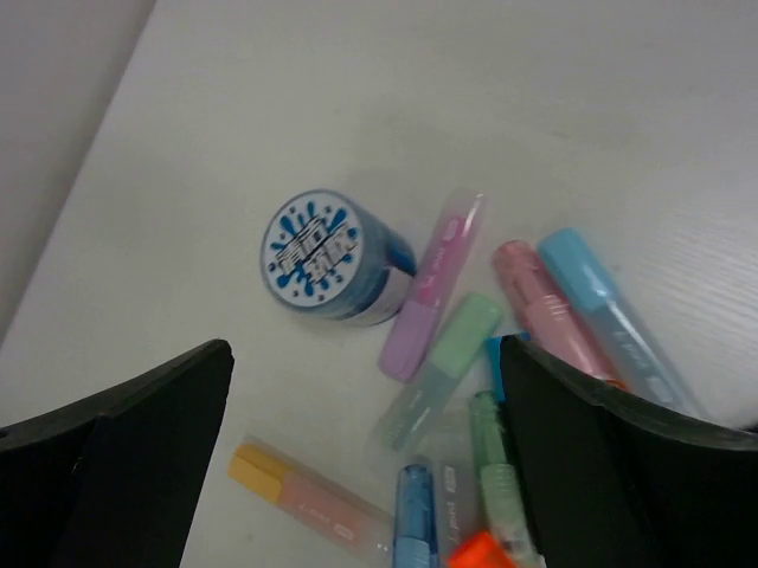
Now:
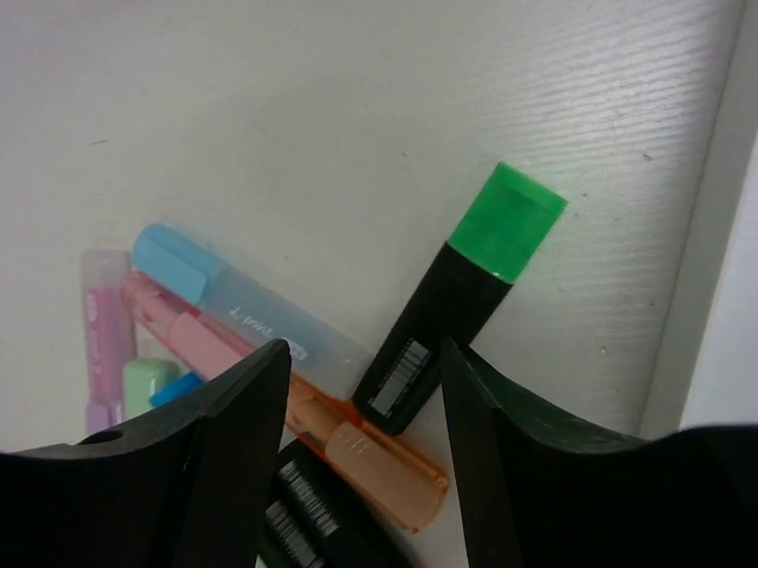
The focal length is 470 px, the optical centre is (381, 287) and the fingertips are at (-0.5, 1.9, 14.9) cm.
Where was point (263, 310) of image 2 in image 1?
[642, 346]
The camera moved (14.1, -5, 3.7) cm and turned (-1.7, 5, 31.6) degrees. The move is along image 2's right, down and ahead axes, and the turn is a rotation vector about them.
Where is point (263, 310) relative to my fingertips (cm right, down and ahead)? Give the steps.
Match in image 1: (642, 346)
Lens distortion: small
Corrected for the turn = (642, 346) rotated by (1.7, -5, -31.6) degrees = (582, 202)
Disparity in x = 582 - 263 = 319 px
Pixels from centre = 582 - 381 = 201 px
Depth = (focal length * move right - pixels from centre * move ahead) / disparity = (470 * 14.1 - 201 * 3.7) / 319 = (6627 - 743.7) / 319 = 5883.3 / 319 = 18.4 cm
Right of the camera = (x - centre x) * depth / focal length = (263 - 381) * 18.4 / 470 = -4.6 cm
Down from the camera = (y - centre y) * depth / focal length = (310 - 287) * 18.4 / 470 = 0.9 cm
Offset = (right, down, depth) - fingertips = (-4.6, 0.9, 18.4) - (-0.5, 1.9, 14.9) = (-4.1, -1.0, 3.5) cm
Between the fingers? no
